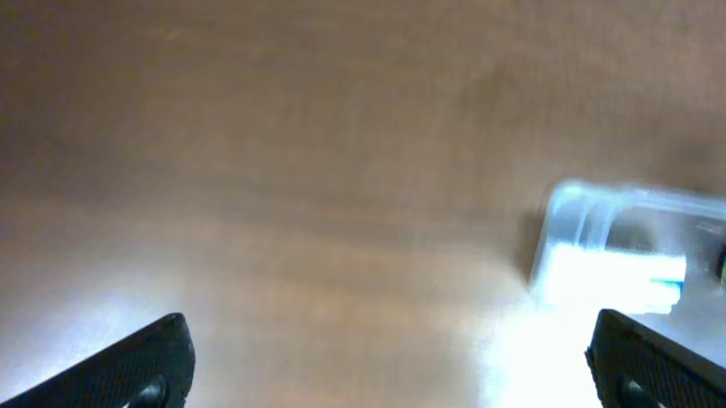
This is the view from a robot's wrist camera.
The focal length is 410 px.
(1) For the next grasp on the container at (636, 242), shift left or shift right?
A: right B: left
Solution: A
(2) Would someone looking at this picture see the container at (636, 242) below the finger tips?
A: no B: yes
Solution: A
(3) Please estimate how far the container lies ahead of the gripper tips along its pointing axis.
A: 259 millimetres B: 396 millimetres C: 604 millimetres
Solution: A
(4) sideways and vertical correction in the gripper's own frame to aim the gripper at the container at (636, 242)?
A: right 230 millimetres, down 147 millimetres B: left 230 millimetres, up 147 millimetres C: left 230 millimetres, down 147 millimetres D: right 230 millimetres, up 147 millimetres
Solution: A
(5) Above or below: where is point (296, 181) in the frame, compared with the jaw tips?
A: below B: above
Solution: B
